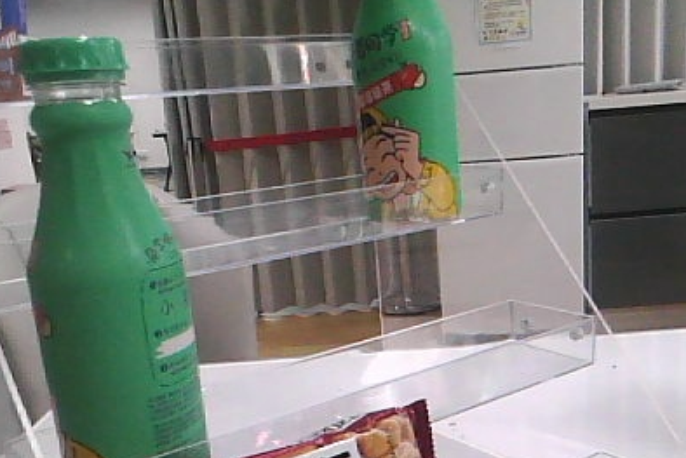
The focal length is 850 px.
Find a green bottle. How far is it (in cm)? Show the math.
Location: (107, 279)
Edge pixels: (31, 288), (181, 260)
Size in pixels = √((181 − 31)² + (288 − 260)²) = 153 px
True size ≈ 6.2 cm
Distance from the camera = focal length × true size ÷ size in pixels = 850 × 6.2 ÷ 153 = 34.4 cm
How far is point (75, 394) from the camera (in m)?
0.37
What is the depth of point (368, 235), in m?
0.52
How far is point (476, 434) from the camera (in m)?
0.71
